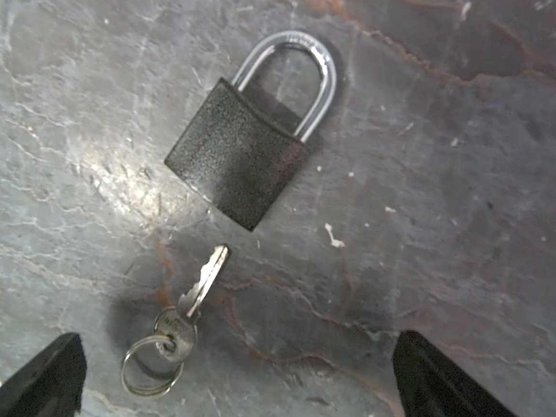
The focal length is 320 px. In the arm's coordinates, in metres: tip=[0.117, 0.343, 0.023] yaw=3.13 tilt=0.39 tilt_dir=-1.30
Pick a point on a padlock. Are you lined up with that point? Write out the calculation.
Padlock: at (237, 158)
Where the gripper would land: (241, 331)
Gap right in the picture ≈ 0.000 m
Gap up in the picture ≈ 0.055 m
Picture right, in the arm's axes = (cos(yaw), sin(yaw)) = (cos(3.13), sin(3.13)) = (-1.000, 0.012)
Picture up, in the arm's axes = (-sin(yaw), cos(yaw)) = (-0.012, -1.000)
Move = gap right × picture right + gap up × picture up = 0.000 × (-1.000, 0.012) + 0.055 × (-0.012, -1.000) = (-0.001, -0.055) m
New position = tip + move = (0.117, 0.343) + (-0.001, -0.055) = (0.116, 0.288) m
Length of the move = √((-0.001)² + (-0.055)²) = 0.055 m
Lined up (within 0.02 m)? 0.055 ≥ 0.02, so no
